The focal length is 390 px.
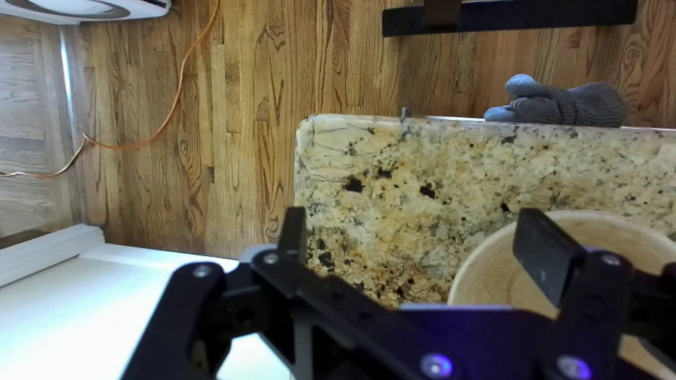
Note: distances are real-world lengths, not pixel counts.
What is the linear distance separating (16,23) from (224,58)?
94.8 cm

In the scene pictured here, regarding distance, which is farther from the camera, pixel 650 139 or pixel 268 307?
pixel 650 139

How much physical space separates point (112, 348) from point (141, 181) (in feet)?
2.377

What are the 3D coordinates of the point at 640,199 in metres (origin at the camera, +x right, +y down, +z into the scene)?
(0.278, 0.007, 0.359)

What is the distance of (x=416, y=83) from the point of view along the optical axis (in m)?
1.290

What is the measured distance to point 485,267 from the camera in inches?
14.57

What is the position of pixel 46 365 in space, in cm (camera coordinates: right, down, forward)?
(-82.3, 48.9, 108.6)

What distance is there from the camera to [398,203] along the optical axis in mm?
417

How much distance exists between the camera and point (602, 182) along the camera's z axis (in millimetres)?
364

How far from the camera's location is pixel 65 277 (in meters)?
1.496

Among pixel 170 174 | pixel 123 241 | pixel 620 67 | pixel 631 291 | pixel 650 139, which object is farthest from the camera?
pixel 123 241

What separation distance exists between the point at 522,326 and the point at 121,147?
5.969 feet

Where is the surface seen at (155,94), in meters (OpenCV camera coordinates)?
(-0.729, -0.382, 1.523)

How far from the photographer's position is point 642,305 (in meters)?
0.112

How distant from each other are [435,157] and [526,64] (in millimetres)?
1003

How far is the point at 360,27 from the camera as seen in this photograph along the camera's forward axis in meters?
1.289

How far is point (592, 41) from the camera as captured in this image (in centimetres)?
114.4

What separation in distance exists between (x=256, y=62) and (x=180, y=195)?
2.077 feet

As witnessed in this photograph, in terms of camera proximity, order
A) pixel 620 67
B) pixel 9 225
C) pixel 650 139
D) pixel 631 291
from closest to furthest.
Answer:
pixel 631 291, pixel 650 139, pixel 620 67, pixel 9 225

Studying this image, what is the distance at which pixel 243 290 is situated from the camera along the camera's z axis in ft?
0.364

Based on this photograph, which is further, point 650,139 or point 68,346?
point 68,346

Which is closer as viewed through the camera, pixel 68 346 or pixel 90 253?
pixel 68 346

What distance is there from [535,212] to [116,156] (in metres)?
1.812
